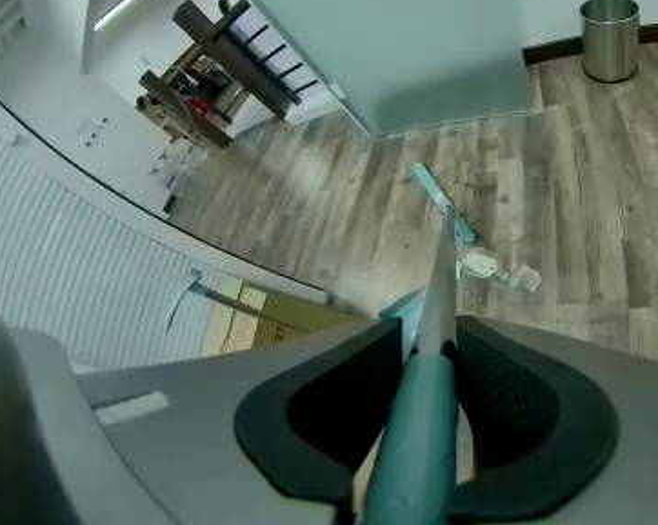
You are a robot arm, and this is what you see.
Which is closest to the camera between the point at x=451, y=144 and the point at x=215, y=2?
The point at x=451, y=144.
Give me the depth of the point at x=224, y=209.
249.1 cm.
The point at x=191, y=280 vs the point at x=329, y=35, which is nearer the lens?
The point at x=191, y=280.
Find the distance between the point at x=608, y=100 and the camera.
52.7 cm.
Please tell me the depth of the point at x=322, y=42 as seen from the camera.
91.7 cm.
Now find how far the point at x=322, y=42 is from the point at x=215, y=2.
158.9 cm.
